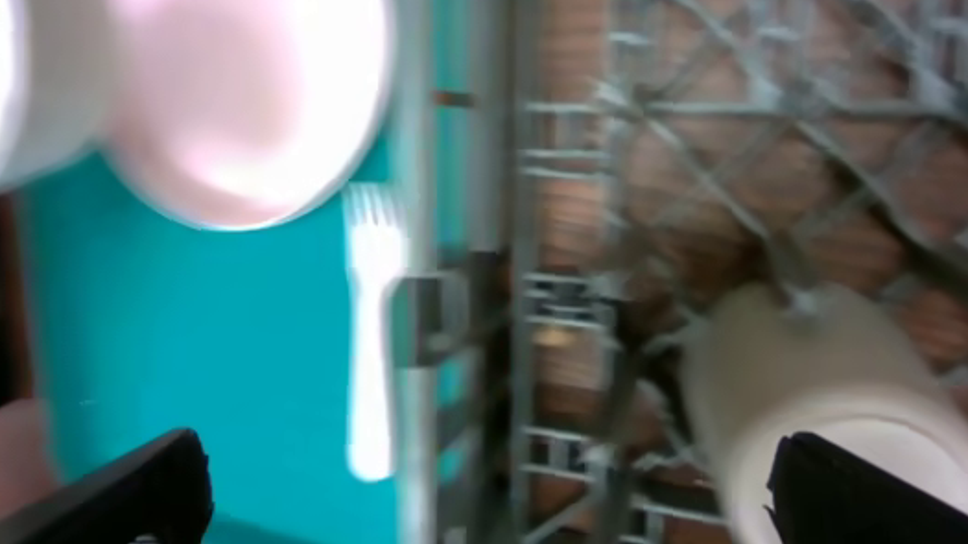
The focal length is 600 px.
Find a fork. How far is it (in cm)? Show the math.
Position in the image: (378, 248)
Edges: (375, 185), (379, 478)
Span in pixels = √((379 - 375)² + (478 - 185)²) = 293 px
Real span ≈ 15.5 cm
Distance from the camera = focal length × real span / span in pixels = 600 × 15.5 / 293 = 31.7 cm
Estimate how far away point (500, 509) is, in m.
0.264
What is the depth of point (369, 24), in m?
0.274
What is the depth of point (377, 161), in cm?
28.9
